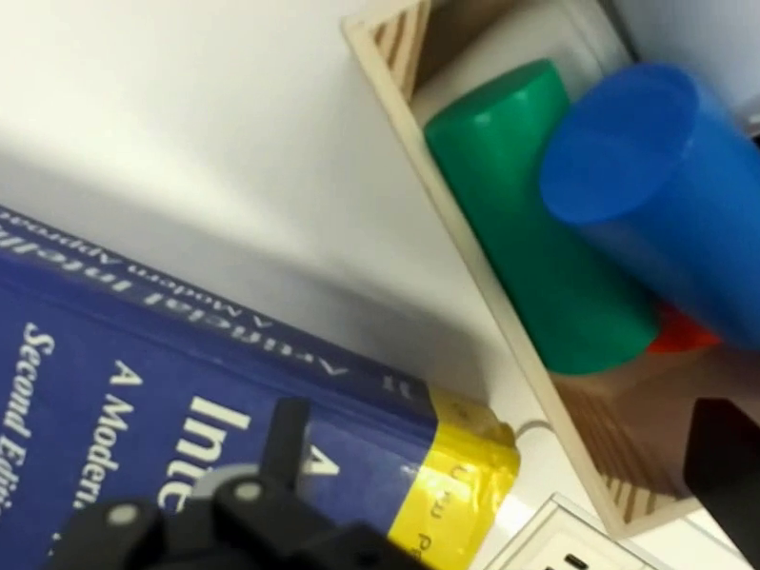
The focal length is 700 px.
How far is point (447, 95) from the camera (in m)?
0.154
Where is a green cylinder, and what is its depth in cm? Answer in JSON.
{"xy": [586, 310], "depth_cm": 15.1}
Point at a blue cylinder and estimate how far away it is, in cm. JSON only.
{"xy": [662, 184], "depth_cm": 11.7}
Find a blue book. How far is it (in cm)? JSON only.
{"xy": [6, 379], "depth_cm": 17.4}
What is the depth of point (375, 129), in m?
0.195
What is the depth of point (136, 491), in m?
0.182
